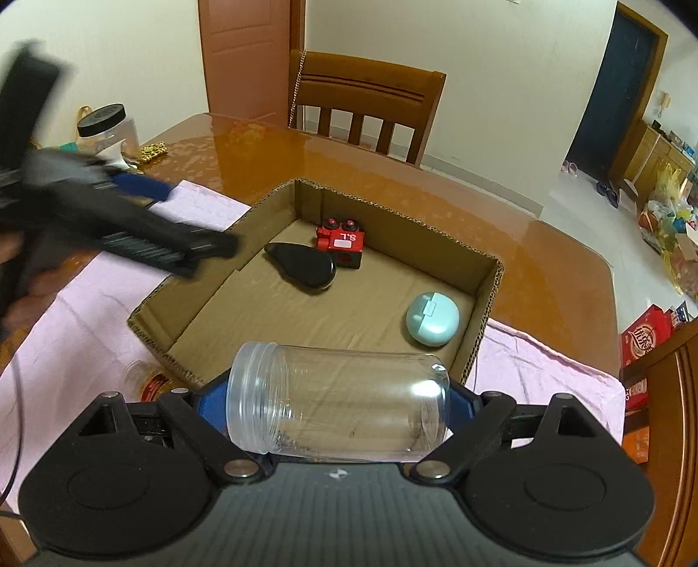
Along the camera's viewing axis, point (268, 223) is 35.1 centimetres out.
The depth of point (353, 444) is 12.2 centimetres.
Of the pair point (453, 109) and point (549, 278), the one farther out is point (453, 109).
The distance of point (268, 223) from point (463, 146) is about 184.7 centimetres.
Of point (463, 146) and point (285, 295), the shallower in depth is point (285, 295).
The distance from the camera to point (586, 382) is 29.0 centimetres.
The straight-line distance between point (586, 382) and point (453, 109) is 182.6 centimetres.
